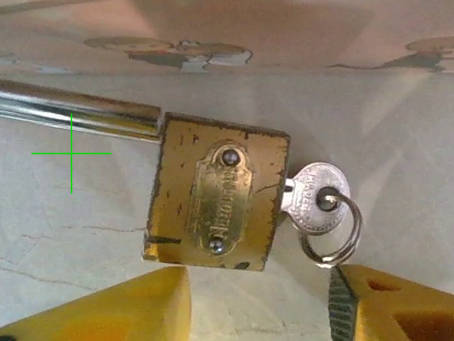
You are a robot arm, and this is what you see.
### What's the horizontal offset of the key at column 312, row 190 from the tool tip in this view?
Right: 1.1cm.

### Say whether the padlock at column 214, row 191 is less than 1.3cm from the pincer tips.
No.

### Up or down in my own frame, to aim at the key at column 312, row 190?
Up.

